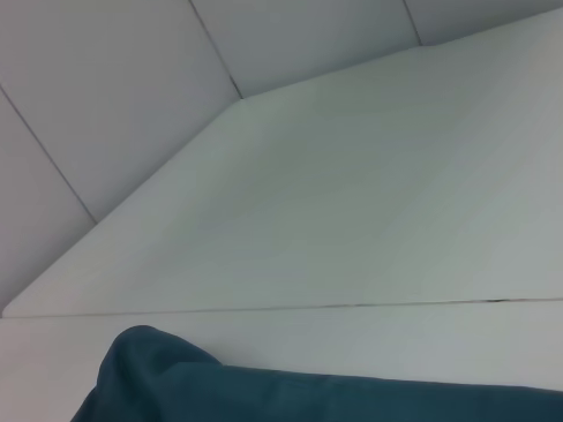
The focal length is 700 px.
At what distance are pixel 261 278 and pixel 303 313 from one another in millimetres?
98

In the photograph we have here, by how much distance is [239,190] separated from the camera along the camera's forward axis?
0.881 meters

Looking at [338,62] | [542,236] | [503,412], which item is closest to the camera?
[503,412]

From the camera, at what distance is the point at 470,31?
0.960 metres

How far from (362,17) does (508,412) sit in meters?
0.815

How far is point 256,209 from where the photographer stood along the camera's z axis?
79.9 centimetres

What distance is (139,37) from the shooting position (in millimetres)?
1161

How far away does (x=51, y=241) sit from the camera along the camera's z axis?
1029 mm

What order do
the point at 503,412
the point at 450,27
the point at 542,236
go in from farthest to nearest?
the point at 450,27 → the point at 542,236 → the point at 503,412

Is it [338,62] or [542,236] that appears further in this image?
[338,62]

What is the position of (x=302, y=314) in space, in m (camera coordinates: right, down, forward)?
(0.017, 0.083, 0.559)

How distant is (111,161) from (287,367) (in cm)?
68.9

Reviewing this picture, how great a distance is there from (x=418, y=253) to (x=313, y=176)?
0.267m

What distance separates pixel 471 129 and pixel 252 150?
37.7 centimetres

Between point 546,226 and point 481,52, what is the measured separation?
1.431ft

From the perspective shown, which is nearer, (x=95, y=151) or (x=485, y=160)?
(x=485, y=160)

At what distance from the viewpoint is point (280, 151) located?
0.930 metres

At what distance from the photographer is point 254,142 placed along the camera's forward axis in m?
1.024

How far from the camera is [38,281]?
3.159 ft

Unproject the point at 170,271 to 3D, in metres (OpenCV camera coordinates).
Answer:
(-0.121, 0.066, 0.768)

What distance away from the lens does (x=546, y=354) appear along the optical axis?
39.5 centimetres

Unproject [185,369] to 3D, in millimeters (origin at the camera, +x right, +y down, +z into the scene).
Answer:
(-67, 111, 494)

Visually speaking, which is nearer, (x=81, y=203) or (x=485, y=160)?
(x=485, y=160)
